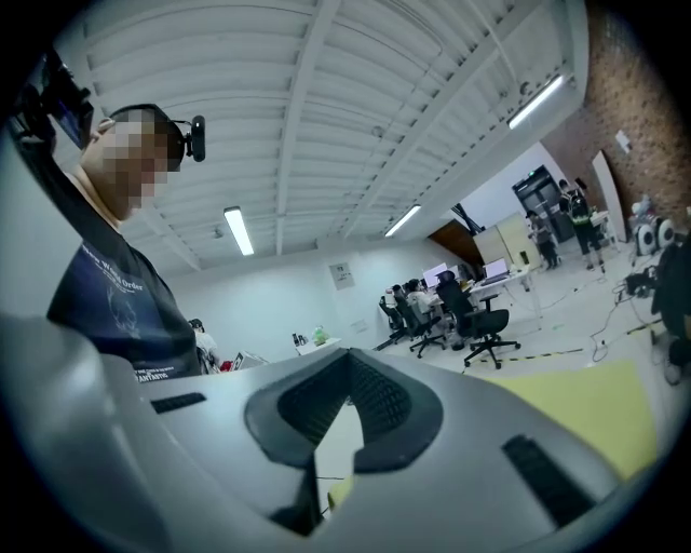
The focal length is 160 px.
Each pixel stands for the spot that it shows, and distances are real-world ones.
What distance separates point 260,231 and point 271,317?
1.658 meters

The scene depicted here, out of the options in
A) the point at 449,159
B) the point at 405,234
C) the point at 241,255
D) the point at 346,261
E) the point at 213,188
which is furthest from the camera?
the point at 405,234

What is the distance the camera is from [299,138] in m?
1.425

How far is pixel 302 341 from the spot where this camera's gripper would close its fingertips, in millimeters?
3206

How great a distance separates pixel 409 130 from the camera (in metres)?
1.633

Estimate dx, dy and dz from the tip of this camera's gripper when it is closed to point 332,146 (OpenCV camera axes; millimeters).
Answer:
(-160, -1564, 1548)

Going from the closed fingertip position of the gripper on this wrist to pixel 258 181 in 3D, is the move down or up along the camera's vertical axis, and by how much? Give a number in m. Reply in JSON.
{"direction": "up", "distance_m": 1.210}

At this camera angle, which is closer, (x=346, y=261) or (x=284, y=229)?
(x=284, y=229)

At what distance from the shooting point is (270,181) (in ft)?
6.067

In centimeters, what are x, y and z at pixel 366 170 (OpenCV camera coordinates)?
(31.2, -156.1, 222.4)

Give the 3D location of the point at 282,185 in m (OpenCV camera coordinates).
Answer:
(-0.759, -1.047, 1.735)

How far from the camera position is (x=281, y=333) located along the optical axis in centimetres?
295.8

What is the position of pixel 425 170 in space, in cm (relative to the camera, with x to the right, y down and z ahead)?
(148.1, -190.7, 255.0)

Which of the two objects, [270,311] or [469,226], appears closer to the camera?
[270,311]

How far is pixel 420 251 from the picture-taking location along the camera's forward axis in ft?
16.559

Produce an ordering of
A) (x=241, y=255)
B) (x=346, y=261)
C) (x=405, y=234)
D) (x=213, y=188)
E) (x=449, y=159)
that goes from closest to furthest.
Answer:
(x=213, y=188), (x=449, y=159), (x=241, y=255), (x=346, y=261), (x=405, y=234)

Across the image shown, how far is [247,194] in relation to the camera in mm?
1886

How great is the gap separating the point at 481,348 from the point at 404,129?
2.821 metres

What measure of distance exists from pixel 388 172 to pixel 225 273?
3583 millimetres

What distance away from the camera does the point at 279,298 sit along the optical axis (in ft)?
10.396

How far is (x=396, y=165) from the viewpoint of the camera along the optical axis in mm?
2035

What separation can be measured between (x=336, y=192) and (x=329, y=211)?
1.600ft

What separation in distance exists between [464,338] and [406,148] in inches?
112.80

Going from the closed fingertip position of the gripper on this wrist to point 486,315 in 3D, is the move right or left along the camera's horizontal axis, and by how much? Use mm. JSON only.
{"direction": "right", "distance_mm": 1625}

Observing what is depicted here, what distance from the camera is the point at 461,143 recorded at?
6.448ft

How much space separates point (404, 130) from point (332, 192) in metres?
1.411

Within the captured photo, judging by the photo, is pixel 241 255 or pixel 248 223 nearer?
pixel 248 223
